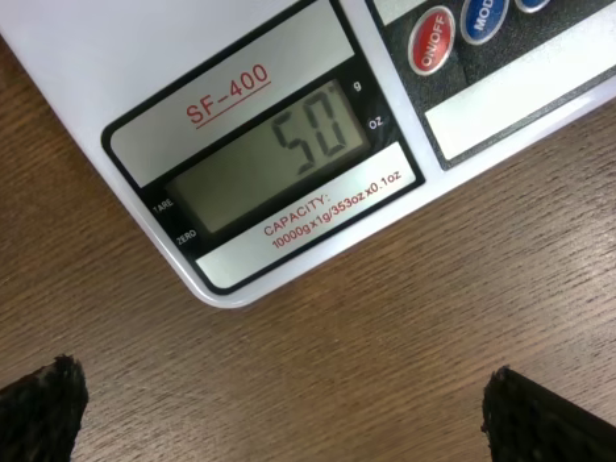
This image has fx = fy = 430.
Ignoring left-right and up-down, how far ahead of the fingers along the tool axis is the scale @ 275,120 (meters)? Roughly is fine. 0.04 m
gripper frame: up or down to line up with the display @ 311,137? up
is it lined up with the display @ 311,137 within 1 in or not no
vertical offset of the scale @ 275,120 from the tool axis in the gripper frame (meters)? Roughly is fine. up by 0.05 m
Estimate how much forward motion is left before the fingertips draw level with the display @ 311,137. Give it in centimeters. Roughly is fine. 4 cm
